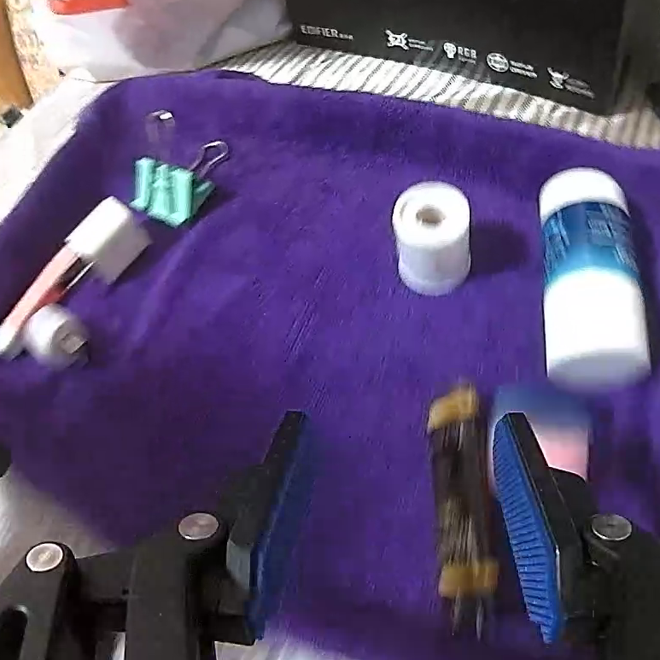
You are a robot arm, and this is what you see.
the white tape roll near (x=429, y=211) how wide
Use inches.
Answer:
1.1
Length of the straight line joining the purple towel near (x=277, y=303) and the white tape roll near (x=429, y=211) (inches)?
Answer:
2.9
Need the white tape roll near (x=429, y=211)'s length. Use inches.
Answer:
1.7
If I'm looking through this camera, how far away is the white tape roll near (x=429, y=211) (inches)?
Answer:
7.8
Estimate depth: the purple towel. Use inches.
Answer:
8.5
